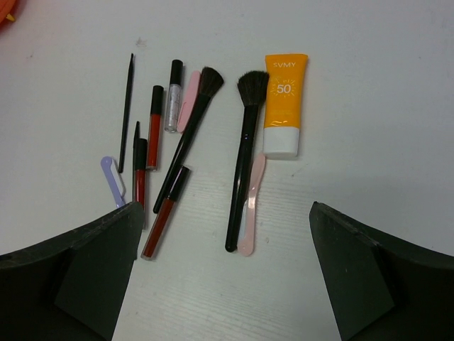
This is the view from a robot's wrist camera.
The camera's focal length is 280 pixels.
Input: Select the object farther from the gripper's fingertips: the orange-and-white squeeze tube at (284, 103) or the thin black pencil at (125, 114).
Output: thin black pencil
Input: With the thin black pencil at (125, 114) as the reference, is the lilac stick at (113, 181) down or up on screen?
Output: down
Input: In this photo, is the lilac stick at (113, 181) on the left or the right side of the gripper?
Output: left
